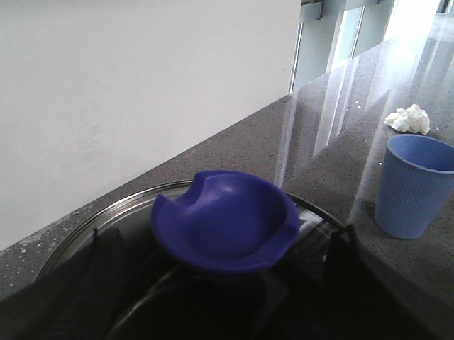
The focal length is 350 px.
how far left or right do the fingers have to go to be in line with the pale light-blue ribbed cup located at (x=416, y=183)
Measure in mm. right: 202
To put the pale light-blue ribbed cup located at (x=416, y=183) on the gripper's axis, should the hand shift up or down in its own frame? down
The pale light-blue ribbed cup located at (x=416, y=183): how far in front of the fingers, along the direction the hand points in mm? 235
